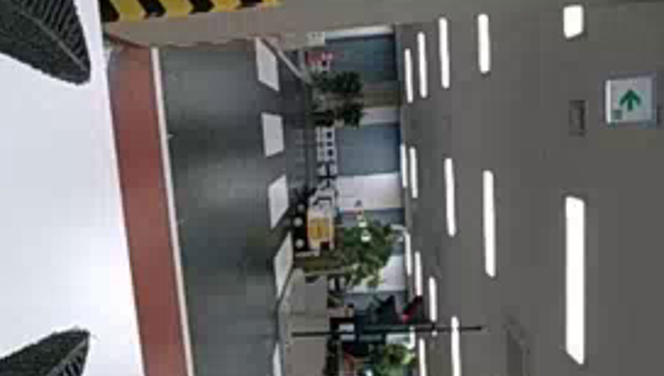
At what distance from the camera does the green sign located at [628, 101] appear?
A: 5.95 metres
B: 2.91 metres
B
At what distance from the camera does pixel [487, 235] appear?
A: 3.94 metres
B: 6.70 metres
B
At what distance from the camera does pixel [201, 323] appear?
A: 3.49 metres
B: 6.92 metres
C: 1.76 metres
A
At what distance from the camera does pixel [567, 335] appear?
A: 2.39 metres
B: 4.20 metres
B
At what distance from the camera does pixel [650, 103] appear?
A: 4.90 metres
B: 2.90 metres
B
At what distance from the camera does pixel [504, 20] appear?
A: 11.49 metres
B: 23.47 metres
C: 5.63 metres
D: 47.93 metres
C
